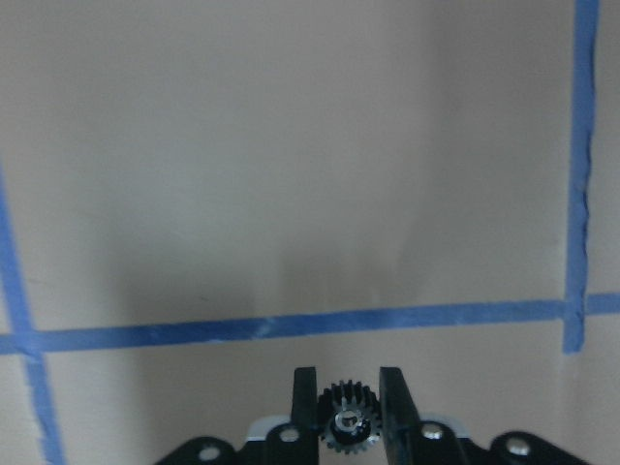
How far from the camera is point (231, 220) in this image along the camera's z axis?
186mm

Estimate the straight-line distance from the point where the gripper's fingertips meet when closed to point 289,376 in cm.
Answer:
4.6

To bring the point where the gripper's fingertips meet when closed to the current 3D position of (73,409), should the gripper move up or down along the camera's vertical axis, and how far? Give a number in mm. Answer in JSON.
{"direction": "down", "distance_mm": 21}

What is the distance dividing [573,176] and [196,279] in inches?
6.49

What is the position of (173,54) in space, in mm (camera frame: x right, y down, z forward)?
(-54, -69, 173)

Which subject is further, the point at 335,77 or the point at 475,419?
the point at 475,419

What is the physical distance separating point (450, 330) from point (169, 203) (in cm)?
13.3

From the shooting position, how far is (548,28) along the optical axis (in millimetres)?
177

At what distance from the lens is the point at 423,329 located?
19.8 cm

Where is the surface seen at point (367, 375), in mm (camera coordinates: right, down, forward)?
(24, 64, 201)

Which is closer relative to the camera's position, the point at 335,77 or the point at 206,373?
the point at 335,77

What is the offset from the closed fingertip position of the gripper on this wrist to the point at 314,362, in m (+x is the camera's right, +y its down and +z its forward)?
(-0.012, 0.000, 0.038)

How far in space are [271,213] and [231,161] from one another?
0.027 metres

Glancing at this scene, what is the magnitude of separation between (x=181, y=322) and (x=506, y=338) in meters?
0.143

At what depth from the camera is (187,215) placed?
0.185 metres

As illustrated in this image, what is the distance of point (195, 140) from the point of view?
0.180 meters

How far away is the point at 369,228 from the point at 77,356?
0.453 feet

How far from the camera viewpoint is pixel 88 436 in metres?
0.201

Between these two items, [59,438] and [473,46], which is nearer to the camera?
[473,46]

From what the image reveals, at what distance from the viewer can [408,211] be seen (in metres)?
0.188

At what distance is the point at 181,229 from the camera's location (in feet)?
0.609

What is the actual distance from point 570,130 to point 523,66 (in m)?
0.033

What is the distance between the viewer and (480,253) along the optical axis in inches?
7.58

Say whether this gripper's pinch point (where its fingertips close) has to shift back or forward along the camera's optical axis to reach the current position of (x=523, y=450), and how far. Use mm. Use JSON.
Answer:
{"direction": "back", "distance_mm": 58}

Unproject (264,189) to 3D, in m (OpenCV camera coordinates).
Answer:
(-0.020, -0.017, 0.184)
